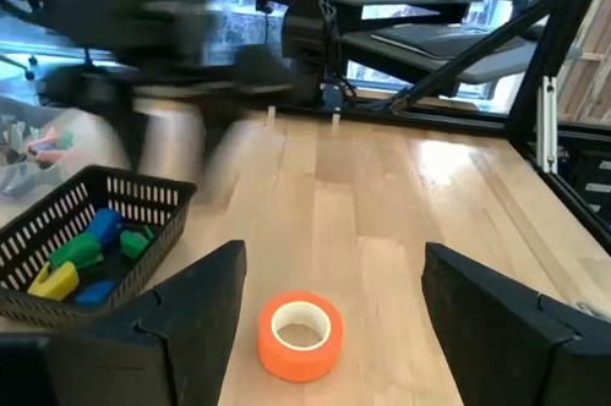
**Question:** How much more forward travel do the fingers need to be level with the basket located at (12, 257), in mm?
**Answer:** 166 mm.

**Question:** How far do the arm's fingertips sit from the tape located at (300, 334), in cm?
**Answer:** 22.0 cm.

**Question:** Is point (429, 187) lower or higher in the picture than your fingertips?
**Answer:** Higher.

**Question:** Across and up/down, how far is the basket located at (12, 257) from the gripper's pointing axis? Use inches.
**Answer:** Left 8.9 in, down 3.7 in.

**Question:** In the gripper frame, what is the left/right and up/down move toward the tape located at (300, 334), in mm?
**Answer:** Left 7 mm, down 156 mm.

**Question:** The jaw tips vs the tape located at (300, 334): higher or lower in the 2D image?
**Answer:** Higher.

